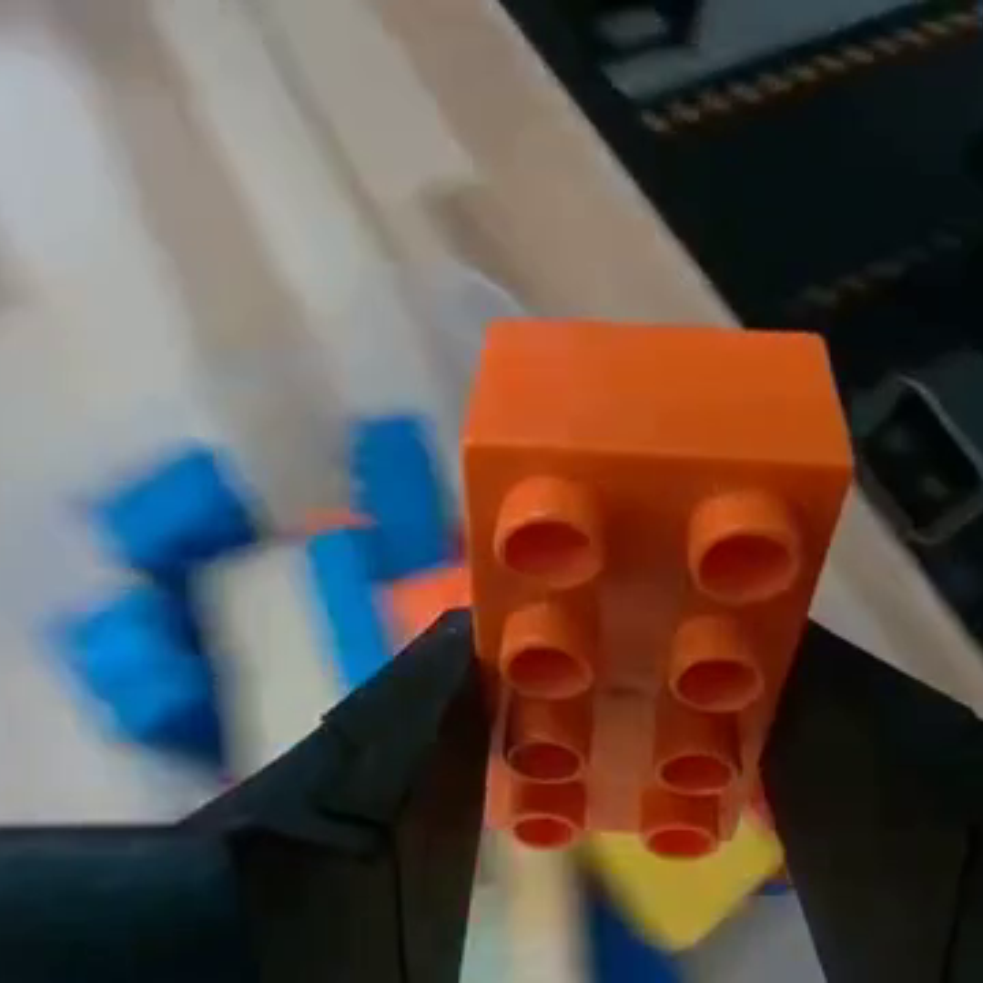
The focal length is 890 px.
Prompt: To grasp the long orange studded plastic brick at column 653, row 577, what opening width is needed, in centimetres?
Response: Close to 3.0 centimetres.

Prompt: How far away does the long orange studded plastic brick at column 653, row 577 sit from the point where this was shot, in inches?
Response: Approximately 3.1 inches.

